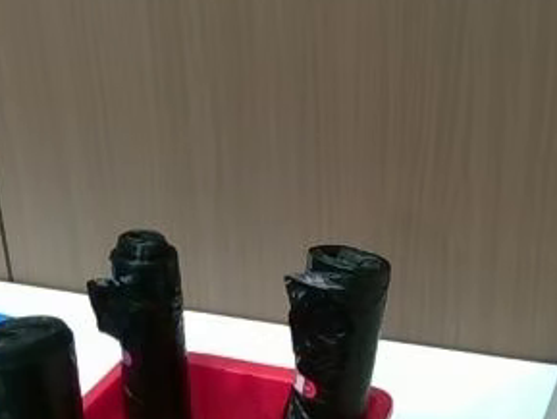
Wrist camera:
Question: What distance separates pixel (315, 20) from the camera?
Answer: It's 57.4 centimetres away.

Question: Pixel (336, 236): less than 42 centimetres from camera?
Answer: nope

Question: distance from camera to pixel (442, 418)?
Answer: The depth is 54.2 centimetres.

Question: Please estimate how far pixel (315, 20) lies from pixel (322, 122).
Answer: Around 7.9 centimetres, point to point.

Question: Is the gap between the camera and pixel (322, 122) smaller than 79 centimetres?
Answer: yep

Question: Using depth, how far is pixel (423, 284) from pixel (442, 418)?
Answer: approx 11.9 centimetres

